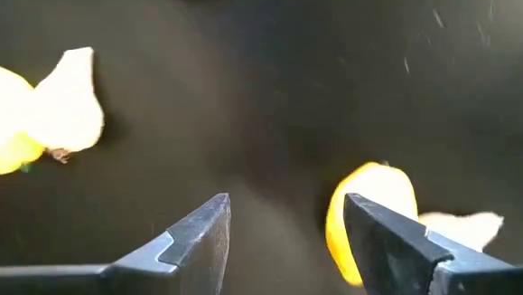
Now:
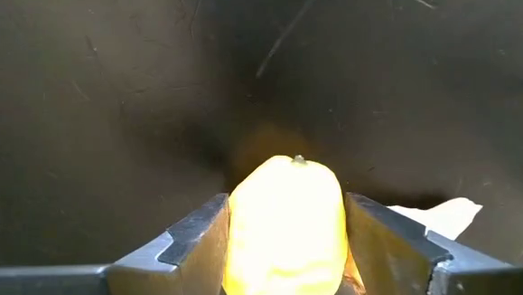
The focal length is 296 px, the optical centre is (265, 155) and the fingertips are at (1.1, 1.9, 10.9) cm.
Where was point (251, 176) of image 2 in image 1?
[352, 175]
